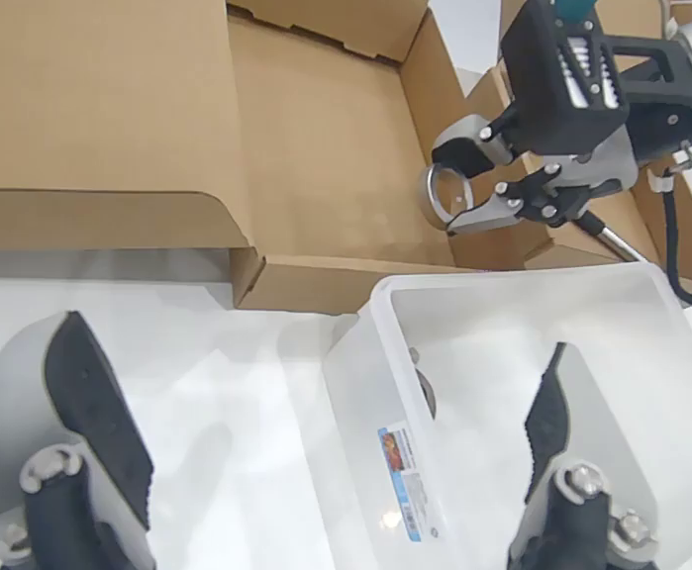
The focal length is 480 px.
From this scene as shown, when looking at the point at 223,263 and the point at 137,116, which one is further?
the point at 223,263

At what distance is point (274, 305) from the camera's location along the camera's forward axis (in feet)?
1.044

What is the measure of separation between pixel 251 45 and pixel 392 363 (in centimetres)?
35.2

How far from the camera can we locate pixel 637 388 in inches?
17.23

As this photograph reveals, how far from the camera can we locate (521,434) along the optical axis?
38.8 centimetres

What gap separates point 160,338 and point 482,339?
0.884ft

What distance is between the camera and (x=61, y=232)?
0.214 m

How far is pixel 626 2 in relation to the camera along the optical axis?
2.015 ft

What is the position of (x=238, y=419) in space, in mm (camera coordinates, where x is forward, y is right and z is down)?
(281, -66, 82)

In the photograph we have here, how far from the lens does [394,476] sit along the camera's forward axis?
0.813 feet

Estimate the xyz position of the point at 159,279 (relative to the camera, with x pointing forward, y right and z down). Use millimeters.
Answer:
(298, -120, -4)

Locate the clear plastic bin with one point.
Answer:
(682,358)

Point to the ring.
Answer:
(442, 191)

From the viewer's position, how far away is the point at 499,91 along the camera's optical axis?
480mm

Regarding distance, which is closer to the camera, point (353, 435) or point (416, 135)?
point (353, 435)

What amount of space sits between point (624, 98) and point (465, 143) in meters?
0.139

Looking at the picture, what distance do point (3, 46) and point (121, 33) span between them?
2.80 inches

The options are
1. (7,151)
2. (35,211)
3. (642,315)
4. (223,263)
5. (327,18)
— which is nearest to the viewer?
(35,211)

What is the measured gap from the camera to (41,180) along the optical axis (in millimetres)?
245
